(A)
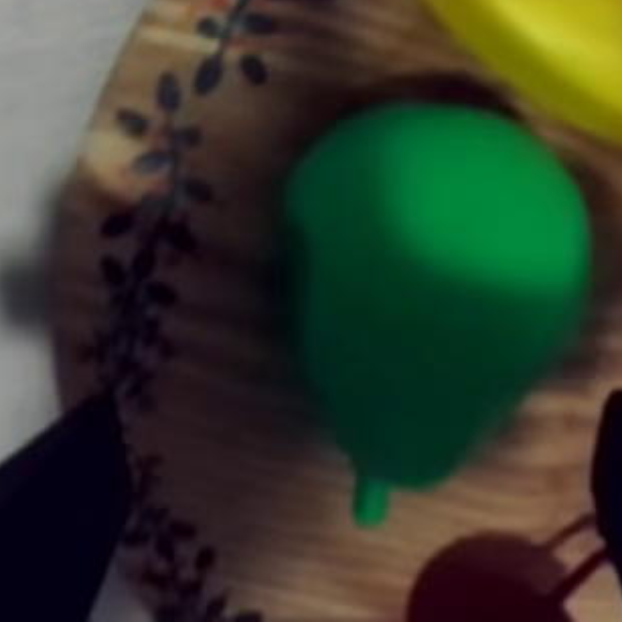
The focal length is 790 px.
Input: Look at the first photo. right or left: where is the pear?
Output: Right
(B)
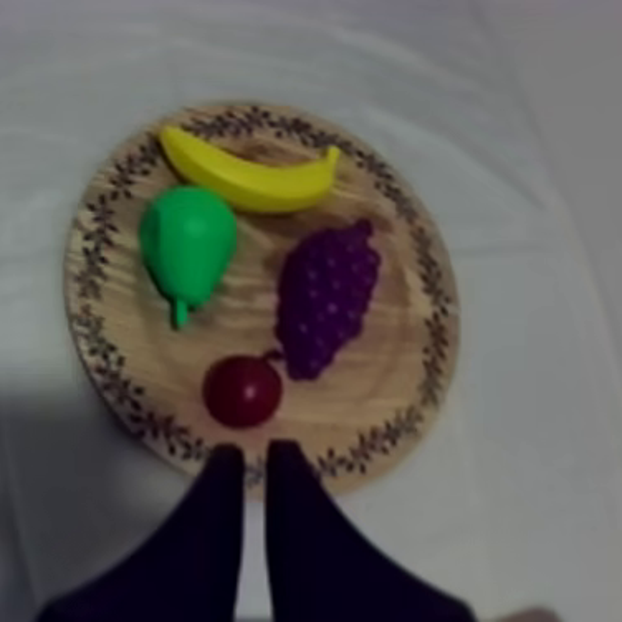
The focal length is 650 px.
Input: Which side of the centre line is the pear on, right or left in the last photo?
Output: Left
